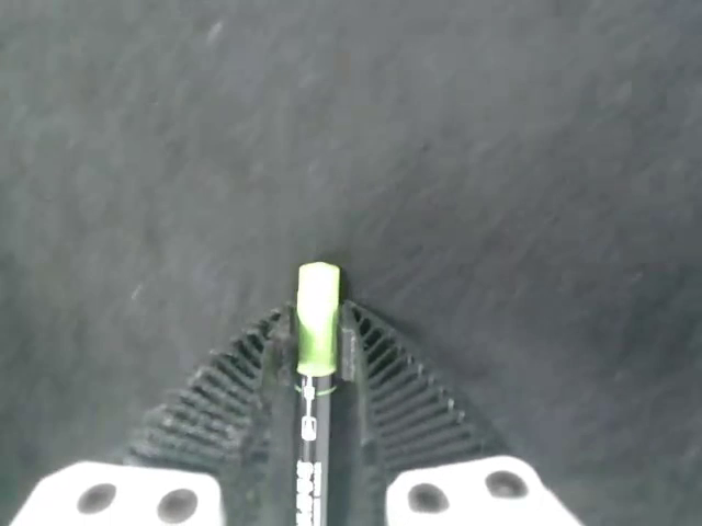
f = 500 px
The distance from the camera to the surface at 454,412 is 3.6 inches.
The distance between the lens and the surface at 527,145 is 4.3 inches.
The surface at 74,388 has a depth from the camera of 5.3 inches.
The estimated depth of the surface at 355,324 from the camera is 4.4 inches.
